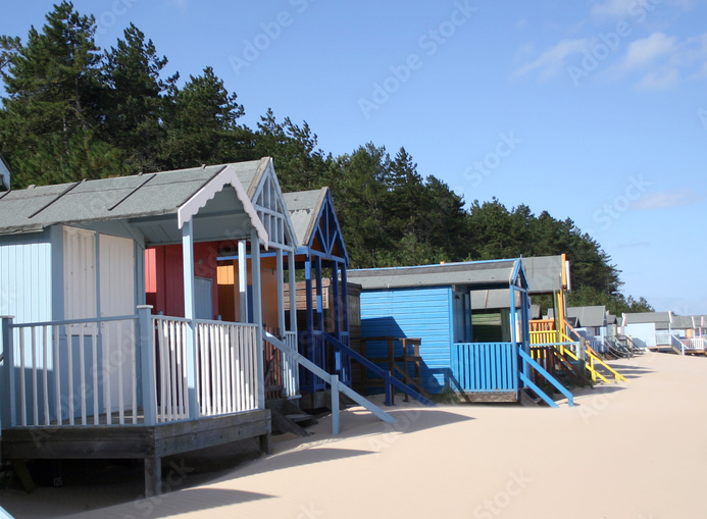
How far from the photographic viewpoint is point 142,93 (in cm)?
3642

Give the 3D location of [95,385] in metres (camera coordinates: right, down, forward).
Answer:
(-2.65, 1.30, 8.46)

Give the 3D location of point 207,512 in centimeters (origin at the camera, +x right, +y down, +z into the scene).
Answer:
(-137, 238, 776)

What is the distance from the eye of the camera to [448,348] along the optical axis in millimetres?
19812

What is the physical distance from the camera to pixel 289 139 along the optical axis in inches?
1945

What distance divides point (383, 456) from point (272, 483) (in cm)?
209

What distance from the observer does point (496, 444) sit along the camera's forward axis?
12079 millimetres

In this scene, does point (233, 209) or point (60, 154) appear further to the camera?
point (60, 154)

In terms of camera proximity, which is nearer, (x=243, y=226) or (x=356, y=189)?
(x=243, y=226)

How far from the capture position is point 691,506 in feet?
29.1

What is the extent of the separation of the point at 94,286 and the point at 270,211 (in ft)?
12.6

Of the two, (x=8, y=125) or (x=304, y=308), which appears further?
(x=8, y=125)

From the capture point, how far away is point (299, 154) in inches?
1927

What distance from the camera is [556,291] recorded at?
2907cm

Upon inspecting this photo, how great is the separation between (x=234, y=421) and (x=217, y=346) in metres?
0.99

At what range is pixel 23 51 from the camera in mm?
32818

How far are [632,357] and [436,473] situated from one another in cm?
4360

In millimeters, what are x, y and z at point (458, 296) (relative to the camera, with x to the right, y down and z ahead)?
(2860, 1000, 22514)

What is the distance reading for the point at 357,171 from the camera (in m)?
53.8

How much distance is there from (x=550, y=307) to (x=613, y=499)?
45.1 metres

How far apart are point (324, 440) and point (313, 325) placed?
4.80 meters

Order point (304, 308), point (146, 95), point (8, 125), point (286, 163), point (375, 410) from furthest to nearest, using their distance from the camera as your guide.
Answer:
point (286, 163) → point (146, 95) → point (8, 125) → point (304, 308) → point (375, 410)

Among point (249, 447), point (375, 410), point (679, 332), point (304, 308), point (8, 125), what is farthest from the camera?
point (679, 332)
